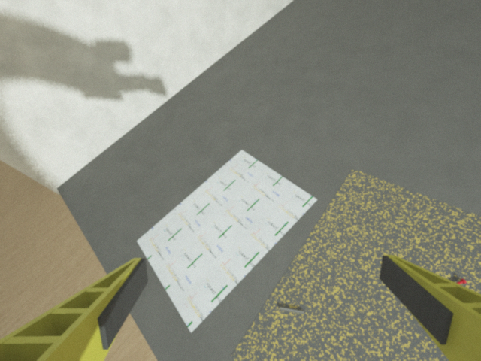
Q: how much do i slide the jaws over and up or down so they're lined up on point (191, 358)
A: left by 78 mm, then down by 262 mm
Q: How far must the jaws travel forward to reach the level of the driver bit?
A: 188 mm
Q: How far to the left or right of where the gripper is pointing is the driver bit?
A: right by 65 mm
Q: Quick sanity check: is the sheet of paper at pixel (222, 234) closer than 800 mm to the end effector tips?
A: yes
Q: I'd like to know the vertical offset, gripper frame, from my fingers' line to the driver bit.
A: down by 194 mm
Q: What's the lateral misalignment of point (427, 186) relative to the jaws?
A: right by 301 mm
